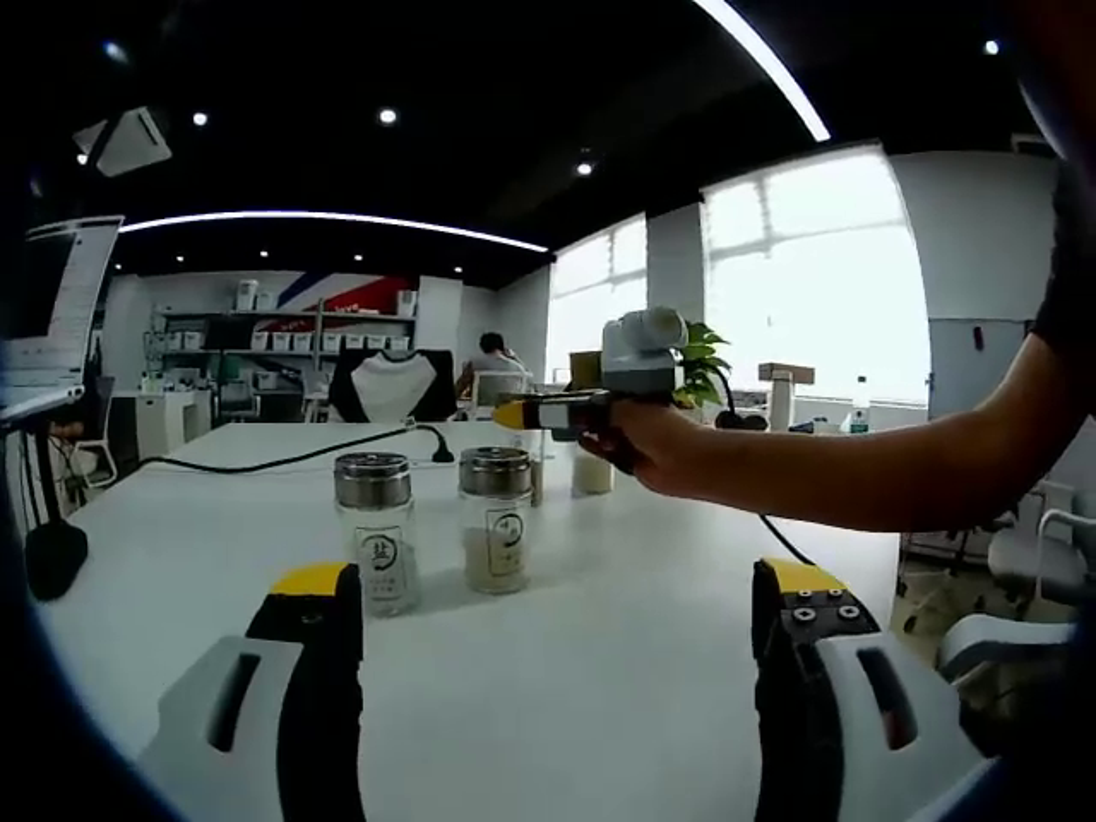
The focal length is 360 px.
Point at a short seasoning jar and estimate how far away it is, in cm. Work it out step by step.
Pixel: (497, 475)
Opposite edges: (463, 521), (525, 518)
Size in the image = √((525 − 463)² + (521 − 518)²) = 62 px
Actual size ≈ 3.7 cm
Depth = focal length × actual size / size in the image = 360 × 3.7 / 62 = 21.5 cm
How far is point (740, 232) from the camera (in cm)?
233.0
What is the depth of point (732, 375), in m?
2.49
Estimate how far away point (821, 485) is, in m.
0.20
